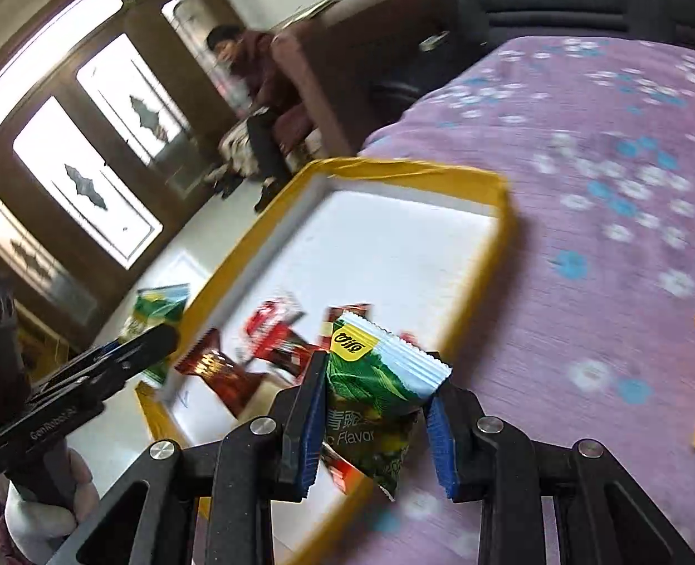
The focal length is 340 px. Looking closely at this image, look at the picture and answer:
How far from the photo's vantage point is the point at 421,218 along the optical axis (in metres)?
0.29

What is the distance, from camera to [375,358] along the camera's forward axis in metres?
0.10

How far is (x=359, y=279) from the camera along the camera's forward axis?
0.28 metres

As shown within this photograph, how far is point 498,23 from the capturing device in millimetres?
1030

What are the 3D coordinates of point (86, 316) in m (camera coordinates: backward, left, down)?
(-2.365, 2.307, 0.311)

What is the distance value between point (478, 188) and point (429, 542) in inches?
9.98

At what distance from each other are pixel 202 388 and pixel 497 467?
291 millimetres

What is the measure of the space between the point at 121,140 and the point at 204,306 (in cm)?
274.8

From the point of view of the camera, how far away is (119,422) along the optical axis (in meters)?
1.77

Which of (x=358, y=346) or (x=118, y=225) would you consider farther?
(x=118, y=225)

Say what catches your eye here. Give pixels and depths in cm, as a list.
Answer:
- purple flowered cloth [615,279]: 18.0 cm

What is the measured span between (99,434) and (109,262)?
4.612 feet

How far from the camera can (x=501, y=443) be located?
6.7 cm

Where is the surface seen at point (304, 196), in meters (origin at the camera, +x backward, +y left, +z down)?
(-0.364, 0.047, -0.093)

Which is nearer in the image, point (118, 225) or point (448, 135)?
point (448, 135)

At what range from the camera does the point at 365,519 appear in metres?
0.17

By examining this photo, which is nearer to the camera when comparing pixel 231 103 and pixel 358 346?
pixel 358 346

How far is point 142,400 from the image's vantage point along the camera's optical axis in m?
0.26
